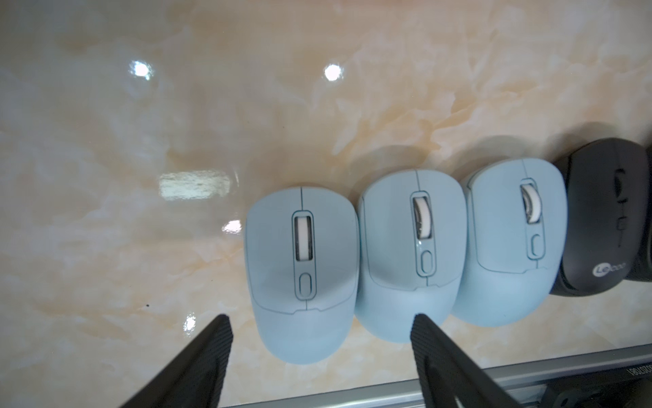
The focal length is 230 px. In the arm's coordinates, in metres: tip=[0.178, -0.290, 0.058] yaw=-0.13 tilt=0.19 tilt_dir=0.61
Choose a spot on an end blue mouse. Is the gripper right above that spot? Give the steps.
End blue mouse: pixel (301, 272)
Spot straight below the gripper: (319, 300)
Offset right in the image ~ -0.008 m
Offset up in the image ~ 0.012 m
Image right, in the arm's axes = (cos(yaw), sin(yaw)) = (cos(-0.13), sin(-0.13)) = (0.992, -0.130)
Image up, in the arm's axes = (-sin(yaw), cos(yaw)) = (0.130, 0.992)
Move = offset right * image right + offset up * image up = -0.008 * (0.992, -0.130) + 0.012 * (0.130, 0.992) = (-0.006, 0.013) m
Target = tip + move = (0.178, -0.290) + (-0.006, 0.013) = (0.172, -0.277) m
Distance to move = sqrt((-0.006)**2 + 0.013**2) = 0.014 m
Lined up (within 0.02 m)? 0.014 < 0.02, so yes
